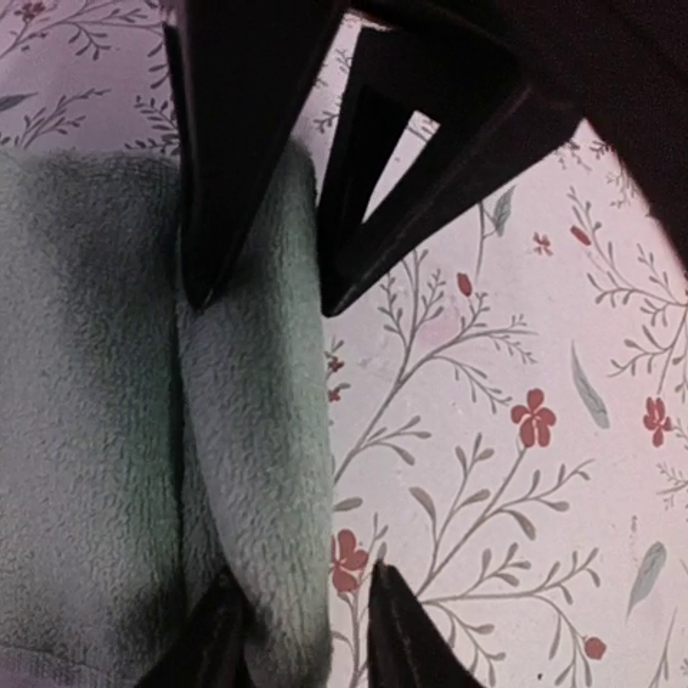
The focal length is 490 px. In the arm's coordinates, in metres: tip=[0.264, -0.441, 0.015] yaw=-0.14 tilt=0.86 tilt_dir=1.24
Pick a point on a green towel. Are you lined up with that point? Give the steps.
Green towel: pixel (76, 445)
Going straight down, the gripper lands at: (308, 584)
Offset right in the image ≈ -0.049 m
Offset up in the image ≈ 0.026 m
Image right, in the arm's axes = (cos(yaw), sin(yaw)) = (cos(-0.14), sin(-0.14)) = (0.990, -0.140)
Image up, in the arm's axes = (-sin(yaw), cos(yaw)) = (0.140, 0.990)
Move = offset right * image right + offset up * image up = -0.049 * (0.990, -0.140) + 0.026 * (0.140, 0.990) = (-0.045, 0.033) m
Target = tip + move = (0.264, -0.441) + (-0.045, 0.033) = (0.219, -0.408) m
Distance to move = sqrt((-0.045)^2 + 0.033^2) = 0.056 m
Lined up (within 0.02 m)? 0.056 >= 0.02, so no
